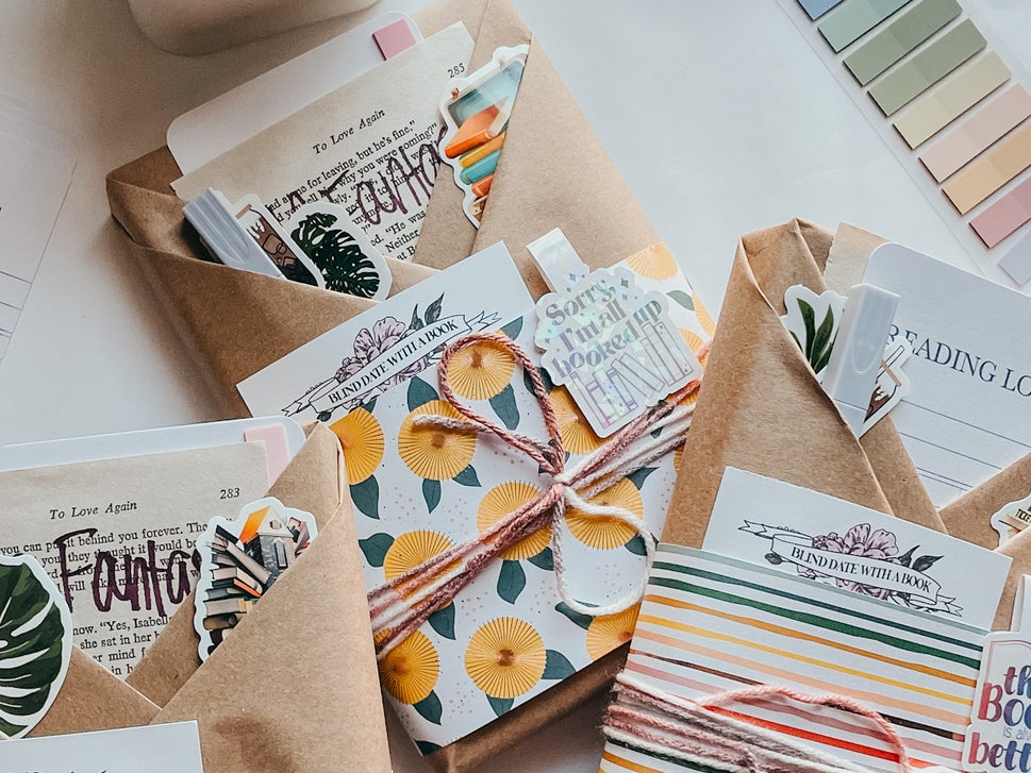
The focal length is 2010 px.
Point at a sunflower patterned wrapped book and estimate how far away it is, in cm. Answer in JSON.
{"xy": [444, 503], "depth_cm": 54.3}
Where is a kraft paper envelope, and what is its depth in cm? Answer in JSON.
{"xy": [883, 477], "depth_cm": 52.8}
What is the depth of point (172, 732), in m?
0.503
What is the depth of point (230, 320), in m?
0.546
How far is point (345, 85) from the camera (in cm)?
56.0
